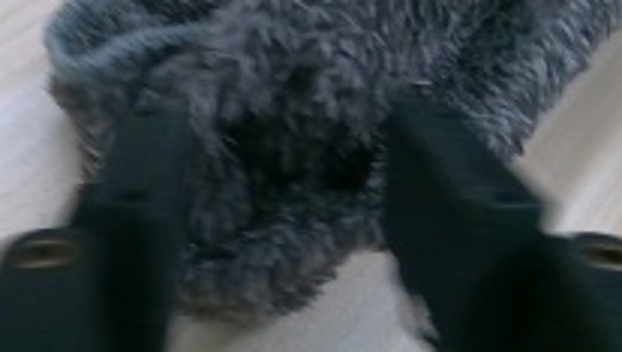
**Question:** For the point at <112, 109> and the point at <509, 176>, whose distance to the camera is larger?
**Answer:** point at <112, 109>

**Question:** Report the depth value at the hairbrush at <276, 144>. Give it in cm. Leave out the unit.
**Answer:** Not visible

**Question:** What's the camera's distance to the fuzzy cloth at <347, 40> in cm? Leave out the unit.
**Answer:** 11.6

